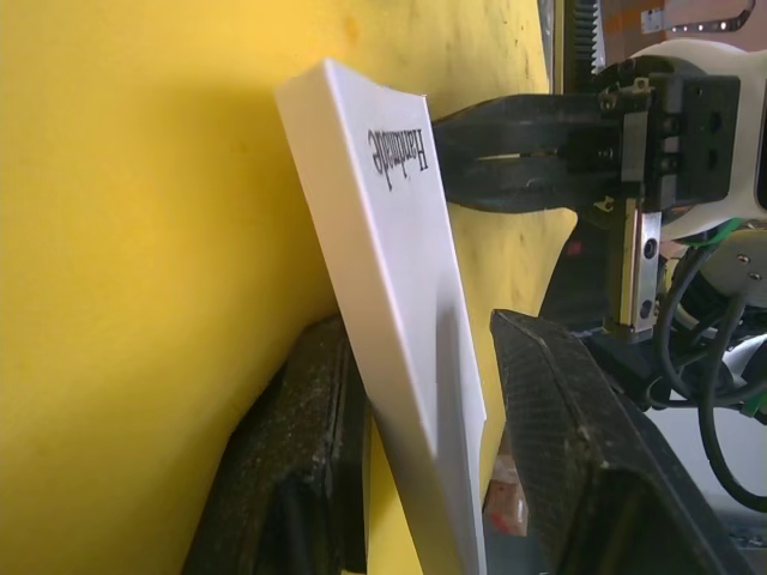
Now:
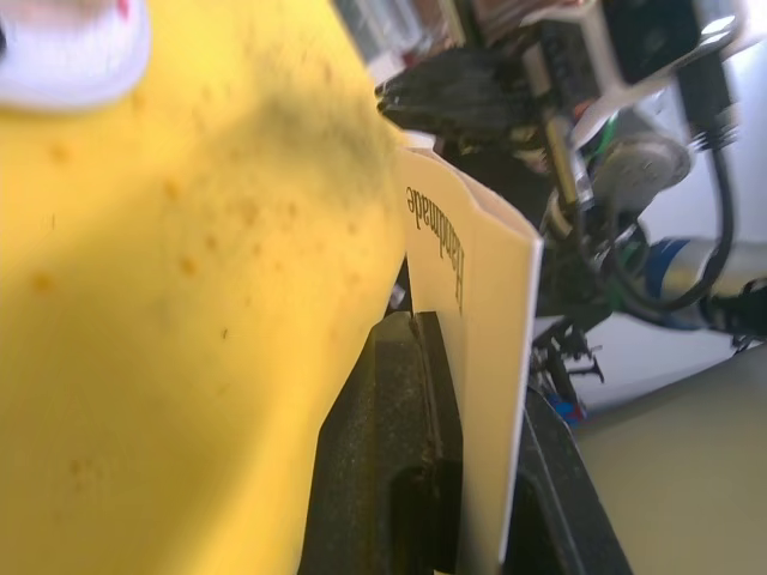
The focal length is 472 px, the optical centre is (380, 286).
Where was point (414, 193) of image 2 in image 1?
moved
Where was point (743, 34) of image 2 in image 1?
out of view
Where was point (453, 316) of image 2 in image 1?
moved
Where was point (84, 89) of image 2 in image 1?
out of view
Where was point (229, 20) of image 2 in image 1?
out of view
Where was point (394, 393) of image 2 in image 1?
on the gripper
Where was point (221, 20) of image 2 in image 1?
out of view
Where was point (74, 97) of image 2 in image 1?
out of view
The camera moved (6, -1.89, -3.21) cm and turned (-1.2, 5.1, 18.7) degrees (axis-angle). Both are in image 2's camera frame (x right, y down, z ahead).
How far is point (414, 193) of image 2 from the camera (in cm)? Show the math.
In image 1: it moved, so can't triangulate
Estimated depth: about 8.8 cm
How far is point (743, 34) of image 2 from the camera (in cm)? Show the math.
In image 1: out of view, so can't triangulate
Estimated depth: about 15.8 cm
